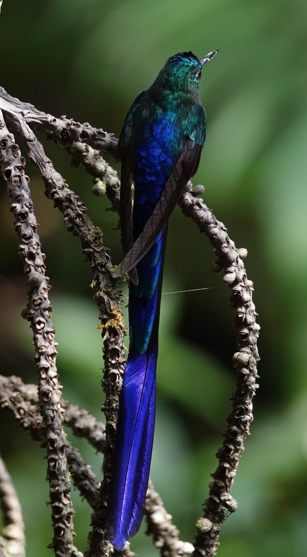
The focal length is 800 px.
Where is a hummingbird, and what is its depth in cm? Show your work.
Location: (143, 244)
Opposite edges: (120, 548), (173, 57)
Apparent span = sqrt((173 - 120)^2 + (548 - 57)^2) = 494 px
True span ≈ 16.0 cm
Depth = focal length * true span / apparent span = 800 * 16.0 / 494 = 25.9 cm
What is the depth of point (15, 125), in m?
0.252
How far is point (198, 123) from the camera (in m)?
0.279
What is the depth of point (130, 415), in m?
0.235
